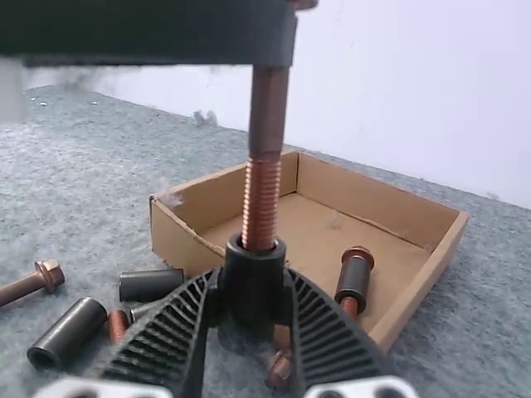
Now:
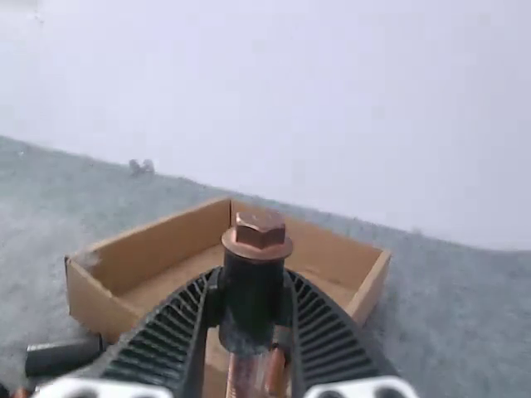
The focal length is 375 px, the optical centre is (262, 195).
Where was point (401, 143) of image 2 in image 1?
[485, 100]
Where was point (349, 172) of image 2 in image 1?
[422, 130]
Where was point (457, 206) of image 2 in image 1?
out of view
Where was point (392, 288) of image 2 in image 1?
[464, 251]
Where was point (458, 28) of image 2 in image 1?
out of view
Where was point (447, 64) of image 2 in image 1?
out of view
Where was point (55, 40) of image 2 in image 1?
out of view
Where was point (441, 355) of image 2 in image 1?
[517, 319]
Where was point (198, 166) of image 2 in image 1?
hidden
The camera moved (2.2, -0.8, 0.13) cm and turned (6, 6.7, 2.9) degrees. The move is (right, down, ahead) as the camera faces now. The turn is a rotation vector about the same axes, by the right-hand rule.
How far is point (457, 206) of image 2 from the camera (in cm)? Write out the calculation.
In image 1: out of view, so can't triangulate
Estimated depth ≈ 41.2 cm
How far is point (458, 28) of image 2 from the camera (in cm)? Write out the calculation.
In image 1: out of view, so can't triangulate
Estimated depth ≈ 34.8 cm
